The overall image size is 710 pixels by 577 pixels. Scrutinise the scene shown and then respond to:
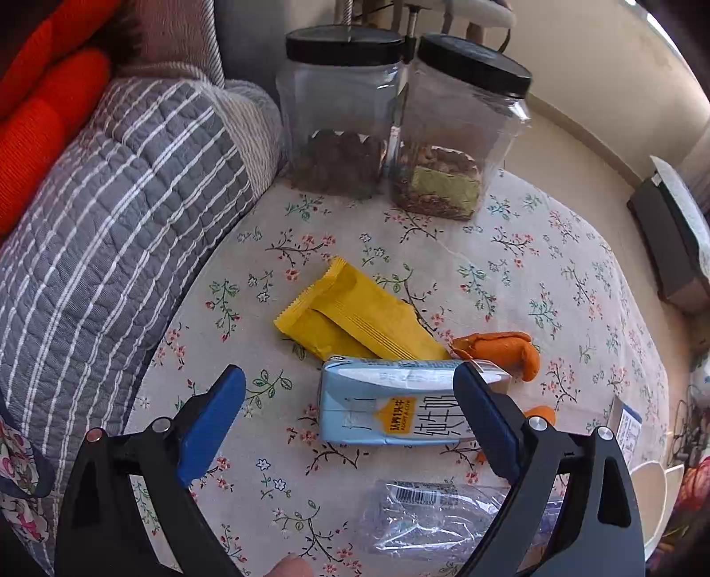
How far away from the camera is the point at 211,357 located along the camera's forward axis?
0.624ft

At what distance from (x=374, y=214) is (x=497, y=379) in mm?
180

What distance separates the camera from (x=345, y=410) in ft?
0.493

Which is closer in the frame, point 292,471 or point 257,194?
point 292,471

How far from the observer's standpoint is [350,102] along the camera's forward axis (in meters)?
0.171

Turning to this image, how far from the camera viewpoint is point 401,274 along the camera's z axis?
0.227m

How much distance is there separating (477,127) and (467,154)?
1.26 inches

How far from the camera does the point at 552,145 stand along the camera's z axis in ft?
2.786

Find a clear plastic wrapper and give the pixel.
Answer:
[435,515]

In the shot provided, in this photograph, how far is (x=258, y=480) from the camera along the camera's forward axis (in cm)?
15.6

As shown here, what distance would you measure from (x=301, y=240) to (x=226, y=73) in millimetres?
172

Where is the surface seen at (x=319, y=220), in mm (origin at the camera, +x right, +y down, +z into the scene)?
(-28, -68, 247)

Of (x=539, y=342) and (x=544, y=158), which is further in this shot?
(x=544, y=158)

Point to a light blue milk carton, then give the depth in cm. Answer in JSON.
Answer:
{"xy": [391, 404], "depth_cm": 15.0}

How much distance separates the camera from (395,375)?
15.1 cm

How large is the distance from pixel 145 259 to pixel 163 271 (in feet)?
0.078

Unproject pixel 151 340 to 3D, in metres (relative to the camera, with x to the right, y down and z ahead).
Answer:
(-0.166, 0.038, 0.183)

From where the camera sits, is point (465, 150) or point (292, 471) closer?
point (292, 471)

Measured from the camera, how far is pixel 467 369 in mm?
97

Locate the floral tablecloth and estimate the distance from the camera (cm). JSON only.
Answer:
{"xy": [510, 284], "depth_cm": 22.9}
